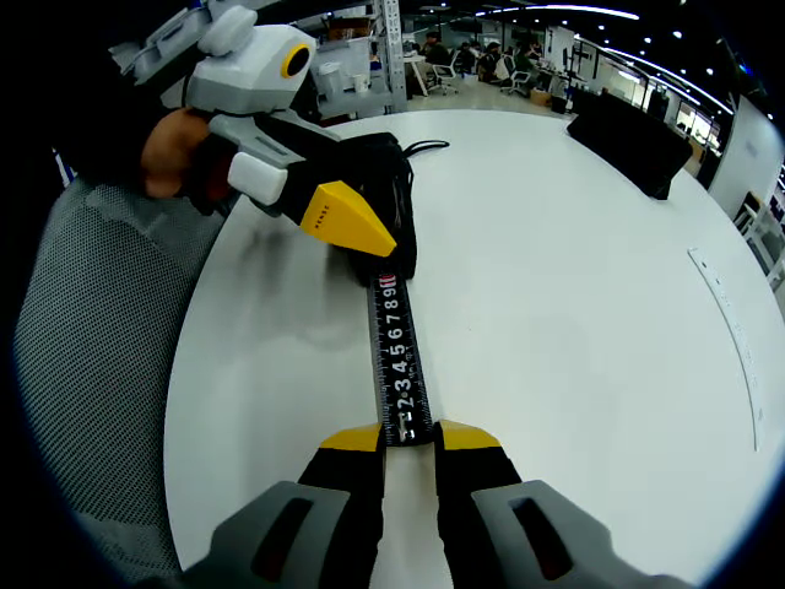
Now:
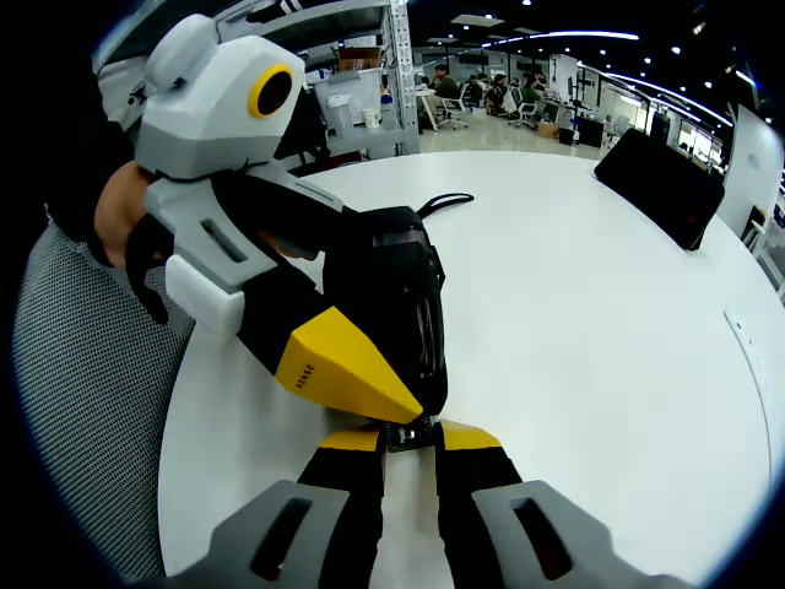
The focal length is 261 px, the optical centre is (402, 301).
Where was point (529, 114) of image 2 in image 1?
[521, 82]
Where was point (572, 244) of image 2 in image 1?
[532, 179]
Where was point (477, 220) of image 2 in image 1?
[451, 160]
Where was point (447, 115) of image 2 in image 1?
[437, 81]
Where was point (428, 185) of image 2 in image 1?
[412, 138]
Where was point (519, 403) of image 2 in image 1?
[478, 277]
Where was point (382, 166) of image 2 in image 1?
[369, 123]
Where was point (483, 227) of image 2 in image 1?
[455, 165]
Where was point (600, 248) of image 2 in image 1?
[559, 184]
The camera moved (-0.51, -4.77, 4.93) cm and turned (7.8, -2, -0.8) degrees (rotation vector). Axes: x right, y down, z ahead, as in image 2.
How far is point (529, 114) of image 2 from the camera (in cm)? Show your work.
Same point in image 1: (521, 82)
Lens distortion: too large to triangulate
Depth ≈ 361.8 cm
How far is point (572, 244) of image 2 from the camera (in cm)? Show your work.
Same point in image 1: (532, 179)
Lens distortion: too large to triangulate
Depth ≈ 21.0 cm
